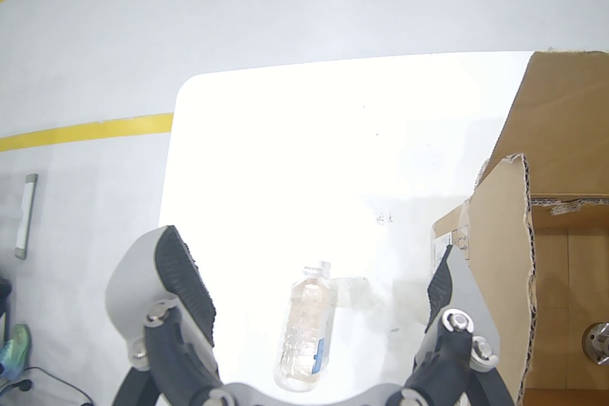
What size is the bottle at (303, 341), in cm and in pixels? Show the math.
Actual span: about 20.7 cm
Edges: (293, 391), (320, 262)
Span in the image = sqrt((320 - 293)^2 + (391 - 262)^2) = 132 px
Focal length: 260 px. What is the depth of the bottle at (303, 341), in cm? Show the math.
Distance = focal length * actual span / span in the image = 260 * 20.7 / 132 = 40.8 cm
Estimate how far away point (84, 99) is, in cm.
135.6
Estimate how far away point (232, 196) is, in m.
0.456
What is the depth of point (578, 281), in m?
0.337
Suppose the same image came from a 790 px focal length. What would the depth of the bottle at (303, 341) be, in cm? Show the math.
Distance = focal length * actual span / span in the image = 790 * 20.7 / 132 = 123.9 cm
